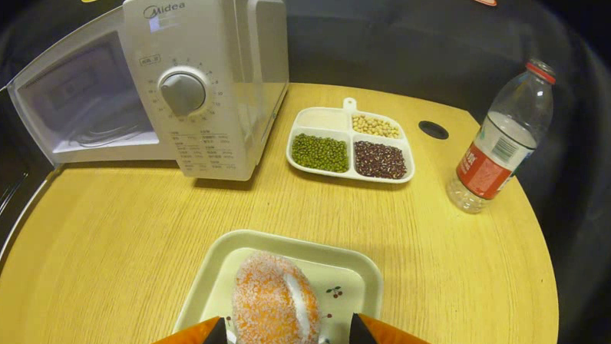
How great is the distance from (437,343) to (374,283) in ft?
0.305

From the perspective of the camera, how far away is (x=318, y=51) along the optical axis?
42.6cm

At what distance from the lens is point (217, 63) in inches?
6.06

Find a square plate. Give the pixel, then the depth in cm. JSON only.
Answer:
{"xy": [355, 283], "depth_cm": 18.8}

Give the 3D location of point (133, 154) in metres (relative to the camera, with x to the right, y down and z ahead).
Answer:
(-0.223, -0.038, 0.267)

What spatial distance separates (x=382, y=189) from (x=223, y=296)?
20.9 cm

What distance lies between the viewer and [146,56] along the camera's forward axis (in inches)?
5.45

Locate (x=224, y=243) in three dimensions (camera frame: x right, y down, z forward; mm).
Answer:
(-73, 70, 202)

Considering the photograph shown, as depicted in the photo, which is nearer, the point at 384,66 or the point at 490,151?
the point at 490,151

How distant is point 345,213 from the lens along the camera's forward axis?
0.798 feet

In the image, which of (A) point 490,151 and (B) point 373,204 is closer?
(A) point 490,151

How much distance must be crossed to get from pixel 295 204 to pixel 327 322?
0.135 m

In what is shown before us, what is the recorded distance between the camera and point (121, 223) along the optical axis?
0.726 ft

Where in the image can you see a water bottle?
(504, 140)

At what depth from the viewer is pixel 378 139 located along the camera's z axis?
31.8 cm

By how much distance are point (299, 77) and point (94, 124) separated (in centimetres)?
39.9

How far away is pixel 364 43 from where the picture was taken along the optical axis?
1.332ft

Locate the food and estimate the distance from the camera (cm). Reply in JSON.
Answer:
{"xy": [276, 315], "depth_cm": 12.8}

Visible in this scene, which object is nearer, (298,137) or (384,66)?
(298,137)

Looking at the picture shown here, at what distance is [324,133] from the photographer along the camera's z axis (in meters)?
0.326
